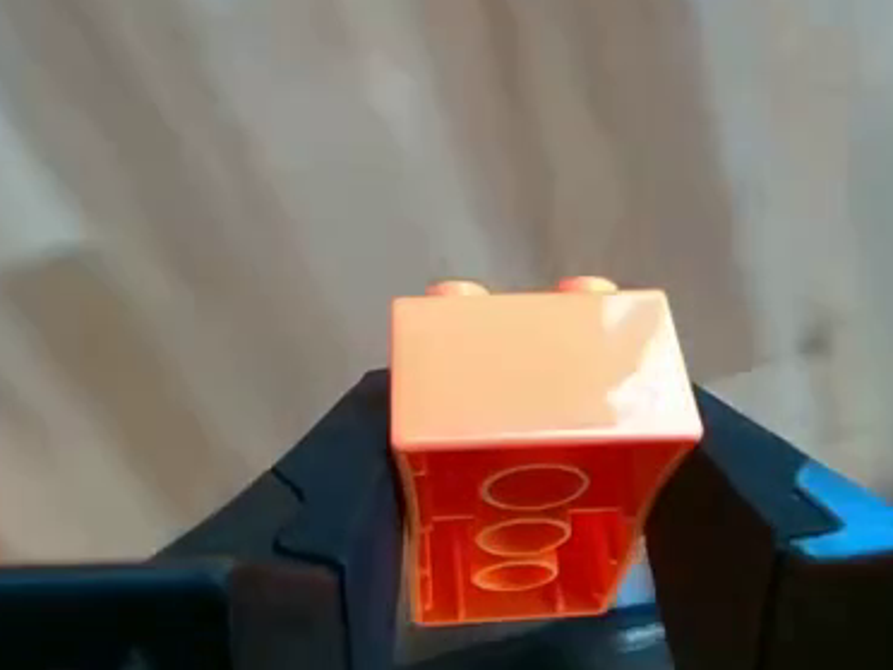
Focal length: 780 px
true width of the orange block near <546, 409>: 3.0 centimeters
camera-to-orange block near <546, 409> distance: 7.7 centimeters
